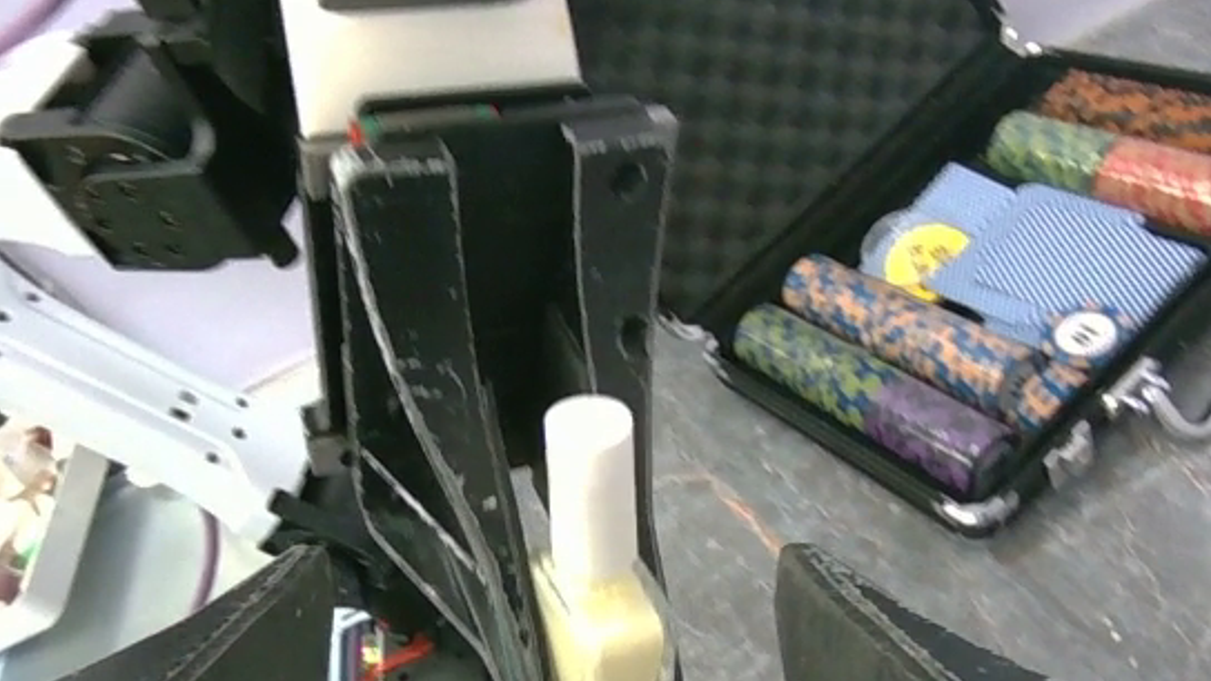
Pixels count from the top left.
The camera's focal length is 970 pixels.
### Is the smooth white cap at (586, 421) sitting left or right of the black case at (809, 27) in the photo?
Left.

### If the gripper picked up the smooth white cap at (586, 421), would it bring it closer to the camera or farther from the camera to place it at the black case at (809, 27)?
Farther.

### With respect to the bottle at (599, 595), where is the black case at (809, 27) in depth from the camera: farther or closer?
Farther.

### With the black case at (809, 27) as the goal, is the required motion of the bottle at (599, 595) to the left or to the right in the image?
Right.

